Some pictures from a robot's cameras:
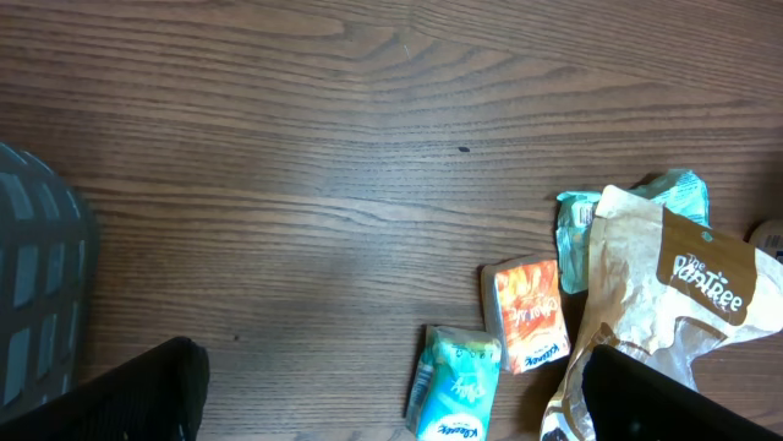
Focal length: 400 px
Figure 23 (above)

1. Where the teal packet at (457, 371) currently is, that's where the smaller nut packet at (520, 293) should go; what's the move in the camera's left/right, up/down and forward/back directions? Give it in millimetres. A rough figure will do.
left: 47, then down: 48, then back: 19
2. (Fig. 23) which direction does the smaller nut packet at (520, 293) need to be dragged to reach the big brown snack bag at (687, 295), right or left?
right
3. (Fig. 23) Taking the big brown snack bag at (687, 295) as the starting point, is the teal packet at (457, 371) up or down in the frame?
down
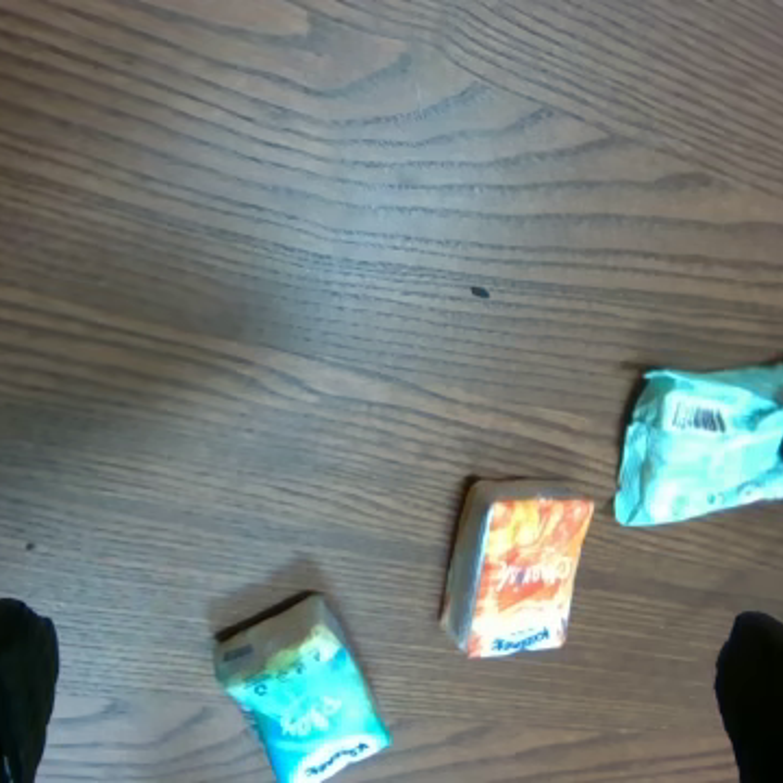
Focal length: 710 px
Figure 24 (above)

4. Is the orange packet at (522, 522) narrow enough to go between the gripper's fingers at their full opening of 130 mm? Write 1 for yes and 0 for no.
1
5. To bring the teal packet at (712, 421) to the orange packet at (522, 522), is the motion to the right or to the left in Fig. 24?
left
